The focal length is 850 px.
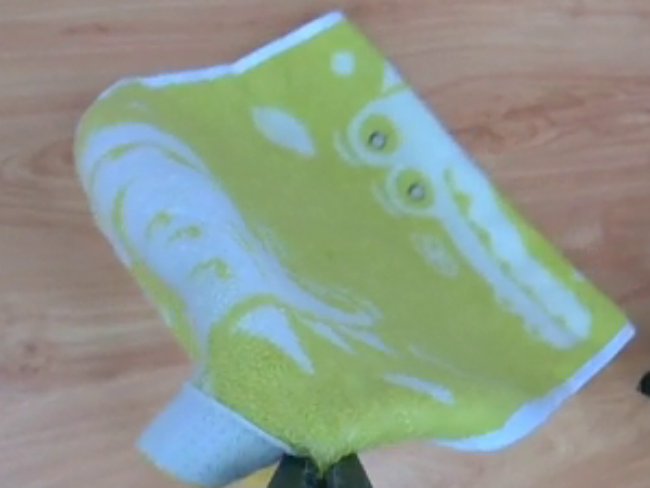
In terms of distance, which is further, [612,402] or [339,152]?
[612,402]

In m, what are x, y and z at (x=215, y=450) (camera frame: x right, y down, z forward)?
(-0.019, 0.036, 0.144)

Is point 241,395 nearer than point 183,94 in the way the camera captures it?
Yes

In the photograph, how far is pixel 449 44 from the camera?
51.7 cm

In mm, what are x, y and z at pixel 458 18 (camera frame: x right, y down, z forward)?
(79, -132, 520)

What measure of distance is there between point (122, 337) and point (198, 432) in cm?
32.0

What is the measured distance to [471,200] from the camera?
1.538 ft

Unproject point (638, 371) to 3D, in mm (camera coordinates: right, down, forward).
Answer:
(197, 80, 524)

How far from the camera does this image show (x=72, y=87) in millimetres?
462

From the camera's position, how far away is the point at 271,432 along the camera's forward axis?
139 mm

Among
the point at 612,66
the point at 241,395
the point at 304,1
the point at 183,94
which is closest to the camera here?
the point at 241,395

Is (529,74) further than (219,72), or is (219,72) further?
(529,74)

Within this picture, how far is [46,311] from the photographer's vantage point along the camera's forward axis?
0.445 metres

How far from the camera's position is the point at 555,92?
530 millimetres

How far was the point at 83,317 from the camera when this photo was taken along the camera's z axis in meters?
0.449

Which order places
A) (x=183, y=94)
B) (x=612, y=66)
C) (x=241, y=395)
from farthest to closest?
(x=612, y=66) > (x=183, y=94) > (x=241, y=395)

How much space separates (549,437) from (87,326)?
27.9 cm

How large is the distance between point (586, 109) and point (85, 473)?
366 mm

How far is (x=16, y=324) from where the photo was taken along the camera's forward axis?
44.1 cm

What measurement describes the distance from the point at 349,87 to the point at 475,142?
88mm

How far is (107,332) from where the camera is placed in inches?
17.75

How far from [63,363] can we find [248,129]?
0.157 meters

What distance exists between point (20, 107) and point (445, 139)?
0.750ft
